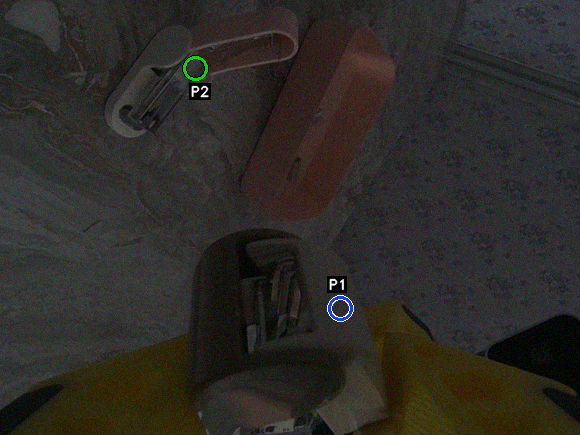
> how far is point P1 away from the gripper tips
It measures 2.6 centimetres.
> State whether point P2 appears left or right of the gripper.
Left, as far as I can tell.
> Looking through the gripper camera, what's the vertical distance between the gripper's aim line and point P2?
Around 6.2 centimetres up, I think.
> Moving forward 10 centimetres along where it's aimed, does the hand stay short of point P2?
yes
